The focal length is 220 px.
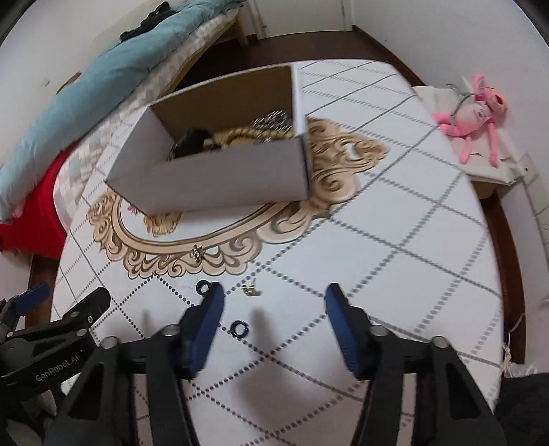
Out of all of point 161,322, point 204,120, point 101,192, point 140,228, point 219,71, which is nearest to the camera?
point 161,322

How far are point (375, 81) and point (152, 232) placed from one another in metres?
0.351

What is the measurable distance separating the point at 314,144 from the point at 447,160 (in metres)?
0.146

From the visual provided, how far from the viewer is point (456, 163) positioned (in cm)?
16.8

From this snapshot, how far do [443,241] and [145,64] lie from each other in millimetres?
731

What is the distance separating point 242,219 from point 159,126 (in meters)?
0.168

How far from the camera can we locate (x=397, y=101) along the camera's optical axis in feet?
0.729

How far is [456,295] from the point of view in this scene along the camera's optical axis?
0.120 meters

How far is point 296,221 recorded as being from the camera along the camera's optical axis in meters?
0.176

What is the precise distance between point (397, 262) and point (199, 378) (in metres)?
0.176

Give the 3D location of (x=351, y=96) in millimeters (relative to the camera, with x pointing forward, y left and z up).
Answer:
(238, -98, 163)

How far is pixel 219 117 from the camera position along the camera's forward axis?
23.0cm

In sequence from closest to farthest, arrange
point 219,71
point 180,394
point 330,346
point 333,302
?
1. point 180,394
2. point 333,302
3. point 330,346
4. point 219,71

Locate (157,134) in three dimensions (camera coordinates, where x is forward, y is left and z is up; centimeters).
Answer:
(22.5, 14.0, 10.8)

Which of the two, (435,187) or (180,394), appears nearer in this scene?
(180,394)

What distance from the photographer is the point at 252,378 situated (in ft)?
0.418

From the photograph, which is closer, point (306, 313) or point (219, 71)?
point (306, 313)

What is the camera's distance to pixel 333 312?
0.316 ft

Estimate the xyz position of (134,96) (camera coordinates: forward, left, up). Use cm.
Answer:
(43.0, 37.1, 34.1)

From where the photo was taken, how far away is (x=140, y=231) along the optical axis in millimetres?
208

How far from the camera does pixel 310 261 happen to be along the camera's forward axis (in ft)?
0.523

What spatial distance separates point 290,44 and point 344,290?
1992 millimetres
